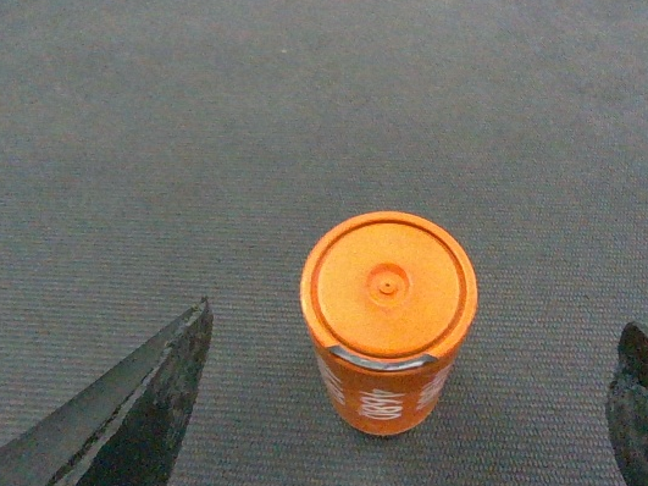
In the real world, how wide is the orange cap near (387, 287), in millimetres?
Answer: Approximately 44 millimetres.
